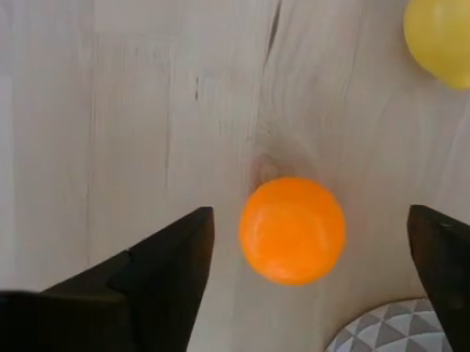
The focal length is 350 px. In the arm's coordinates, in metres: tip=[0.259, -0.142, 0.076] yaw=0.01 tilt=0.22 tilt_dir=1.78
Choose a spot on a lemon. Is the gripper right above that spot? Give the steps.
Lemon: at (462, 8)
Going straight down, the gripper lands at: (297, 186)
Error right in the picture ≈ 0.063 m
Error up in the picture ≈ 0.074 m
Picture right, in the arm's axes = (cos(yaw), sin(yaw)) = (cos(0.01), sin(0.01)) = (1.000, 0.010)
Picture up, in the arm's axes = (-sin(yaw), cos(yaw)) = (-0.010, 1.000)
Move = error right × picture right + error up × picture up = 0.063 × (1.000, 0.010) + 0.074 × (-0.010, 1.000) = (0.062, 0.075) m
New position = tip + move = (0.259, -0.142) + (0.062, 0.075) = (0.321, -0.067) m
Distance to move = √(0.062² + 0.075²) = 0.097 m
Lined up (within 0.02 m)? 0.097 ≥ 0.02, so no
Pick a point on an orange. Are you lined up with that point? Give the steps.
Orange: at (292, 232)
Going straight down, the gripper lands at: (297, 186)
Error right in the picture ≈ -0.002 m
Error up in the picture ≈ -0.017 m
Picture right, in the arm's axes = (cos(yaw), sin(yaw)) = (cos(0.01), sin(0.01)) = (1.000, 0.010)
Picture up, in the arm's axes = (-sin(yaw), cos(yaw)) = (-0.010, 1.000)
Move = error right × picture right + error up × picture up = -0.002 × (1.000, 0.010) + (-0.017) × (-0.010, 1.000) = (-0.002, -0.017) m
New position = tip + move = (0.259, -0.142) + (-0.002, -0.017) = (0.257, -0.159) m
Distance to move = √((-0.002)² + (-0.017)²) = 0.017 m
Lined up (within 0.02 m)? 0.017 < 0.02, so yes
